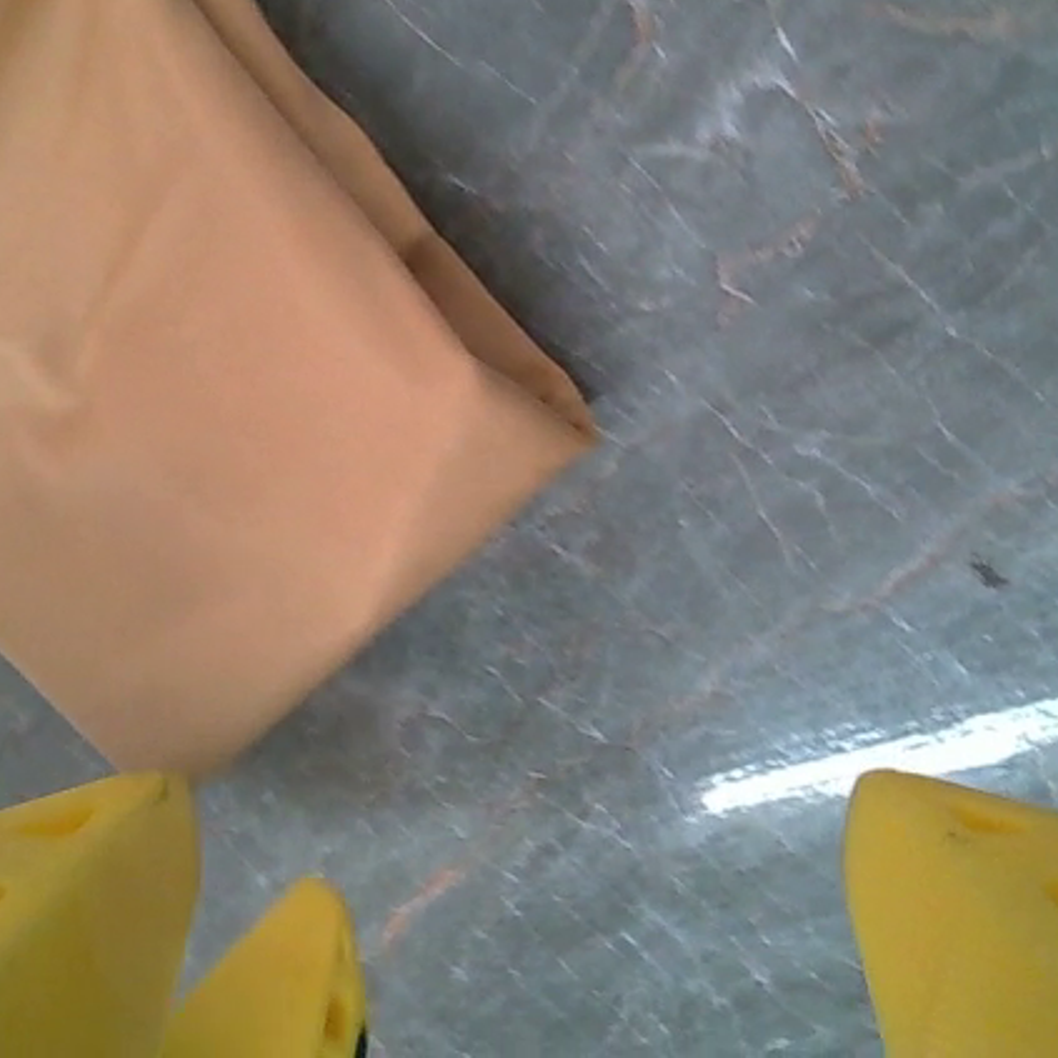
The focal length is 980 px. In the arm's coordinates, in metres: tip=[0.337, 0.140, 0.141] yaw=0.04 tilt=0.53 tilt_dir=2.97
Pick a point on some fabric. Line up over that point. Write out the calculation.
Fabric: at (96, 301)
Spot straight below the gripper: (831, 439)
Gap right in the image ~ -0.171 m
Gap up in the image ~ 0.018 m
Image right, in the arm's axes = (cos(yaw), sin(yaw)) = (cos(0.04), sin(0.04)) = (0.999, 0.040)
Image up, in the arm's axes = (-sin(yaw), cos(yaw)) = (-0.040, 0.999)
Move = gap right * image right + gap up * image up = -0.171 * (0.999, 0.040) + 0.018 * (-0.040, 0.999) = (-0.172, 0.011) m
New position = tip + move = (0.337, 0.140) + (-0.172, 0.011) = (0.165, 0.151) m
Length of the move = sqrt((-0.172)**2 + 0.011**2) = 0.172 m
Lined up before moving (within 0.02 m)? 0.172 >= 0.02, so no
